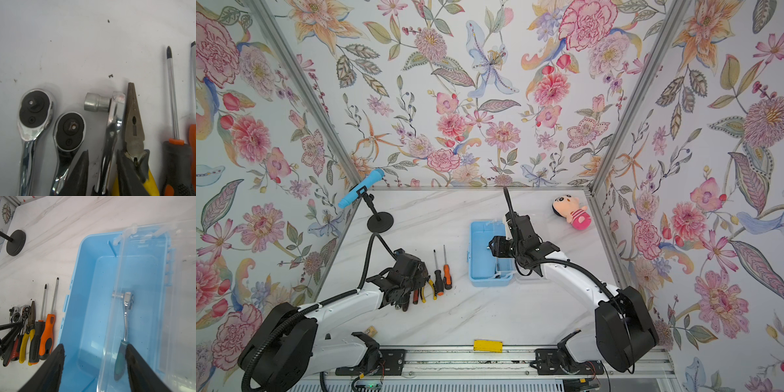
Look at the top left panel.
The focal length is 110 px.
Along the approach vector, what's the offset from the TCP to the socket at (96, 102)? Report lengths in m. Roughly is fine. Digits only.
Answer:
0.03
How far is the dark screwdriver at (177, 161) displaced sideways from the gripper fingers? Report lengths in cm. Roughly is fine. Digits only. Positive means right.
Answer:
7
